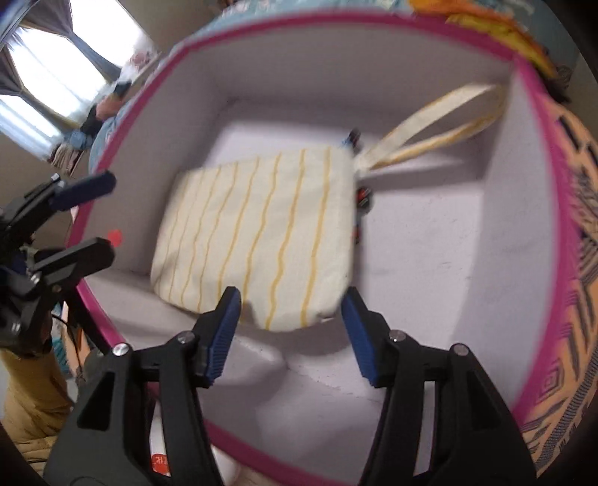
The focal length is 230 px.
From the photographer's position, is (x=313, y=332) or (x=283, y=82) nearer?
(x=313, y=332)

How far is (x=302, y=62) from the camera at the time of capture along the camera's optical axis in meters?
0.167

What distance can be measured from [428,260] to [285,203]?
10.8 cm

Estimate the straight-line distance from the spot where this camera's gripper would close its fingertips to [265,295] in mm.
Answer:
17

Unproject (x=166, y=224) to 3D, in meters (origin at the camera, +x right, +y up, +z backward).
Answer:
(-0.123, 0.010, -0.207)

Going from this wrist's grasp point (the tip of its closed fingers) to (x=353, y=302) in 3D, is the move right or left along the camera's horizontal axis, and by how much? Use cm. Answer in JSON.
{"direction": "right", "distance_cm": 2.9}

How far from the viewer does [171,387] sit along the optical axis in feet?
0.168

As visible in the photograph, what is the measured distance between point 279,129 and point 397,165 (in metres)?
0.117

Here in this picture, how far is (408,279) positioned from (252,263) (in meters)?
0.106

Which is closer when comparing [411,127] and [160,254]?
[411,127]

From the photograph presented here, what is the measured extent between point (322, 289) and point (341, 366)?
66 mm

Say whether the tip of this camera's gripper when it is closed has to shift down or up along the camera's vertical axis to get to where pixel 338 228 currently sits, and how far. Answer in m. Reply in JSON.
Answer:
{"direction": "up", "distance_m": 0.039}

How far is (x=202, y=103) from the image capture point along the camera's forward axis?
231 mm

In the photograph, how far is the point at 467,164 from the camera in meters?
0.143

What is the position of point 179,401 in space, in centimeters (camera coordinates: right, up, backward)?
(-3.1, -4.7, -4.6)

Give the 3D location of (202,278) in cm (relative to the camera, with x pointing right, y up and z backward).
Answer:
(-6.5, -3.3, -16.1)

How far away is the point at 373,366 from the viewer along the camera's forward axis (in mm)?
67

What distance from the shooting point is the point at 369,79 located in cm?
15.5

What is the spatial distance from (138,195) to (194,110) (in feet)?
0.385

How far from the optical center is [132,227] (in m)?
0.194

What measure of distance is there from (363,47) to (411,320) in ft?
0.663

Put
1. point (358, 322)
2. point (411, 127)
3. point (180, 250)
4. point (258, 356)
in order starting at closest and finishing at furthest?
point (358, 322), point (411, 127), point (258, 356), point (180, 250)

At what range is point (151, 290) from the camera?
18.3 cm

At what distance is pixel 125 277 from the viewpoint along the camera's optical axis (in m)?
0.181

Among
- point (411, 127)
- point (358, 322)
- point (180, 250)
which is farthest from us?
point (180, 250)

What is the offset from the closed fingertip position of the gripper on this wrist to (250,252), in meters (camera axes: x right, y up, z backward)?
(-0.027, 0.024, -0.024)
